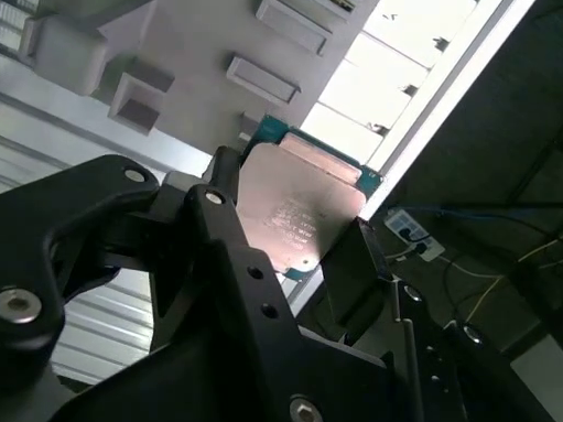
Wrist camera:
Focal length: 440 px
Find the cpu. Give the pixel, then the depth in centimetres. (299, 206), 14.5 centimeters
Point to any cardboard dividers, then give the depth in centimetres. I don't see the cardboard dividers anywhere in the frame.
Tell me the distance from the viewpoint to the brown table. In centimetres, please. I don't see the brown table anywhere in the frame.
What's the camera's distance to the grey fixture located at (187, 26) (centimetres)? I'd say 32.6 centimeters.
